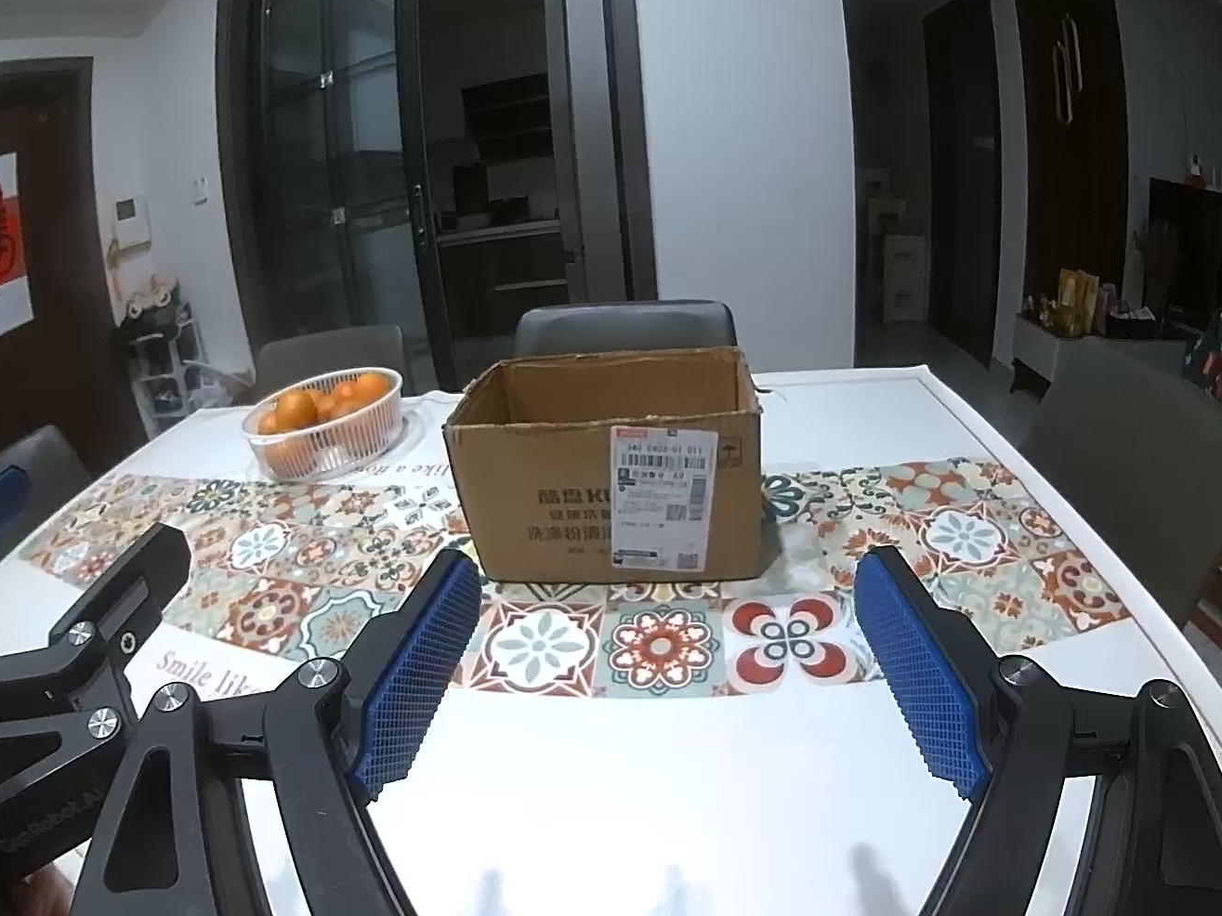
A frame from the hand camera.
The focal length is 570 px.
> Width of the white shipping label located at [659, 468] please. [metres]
0.074 m
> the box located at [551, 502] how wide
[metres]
0.229 m
